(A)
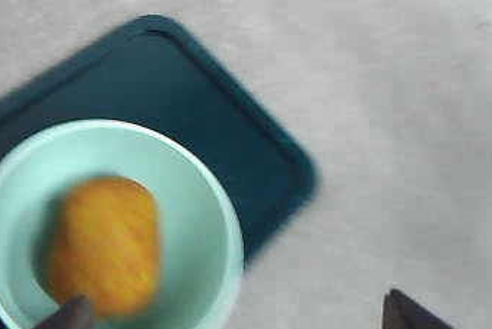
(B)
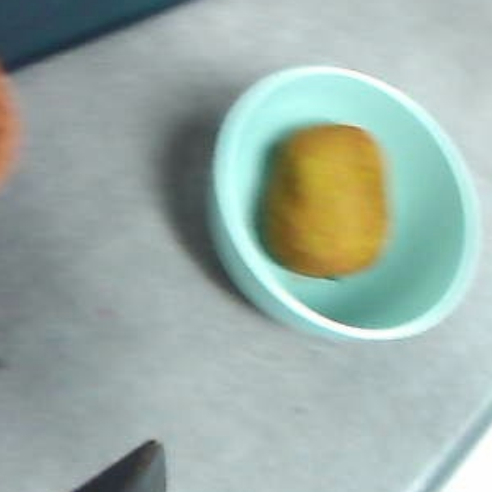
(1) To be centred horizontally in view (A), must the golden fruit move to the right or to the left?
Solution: right
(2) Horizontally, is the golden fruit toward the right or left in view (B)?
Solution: right
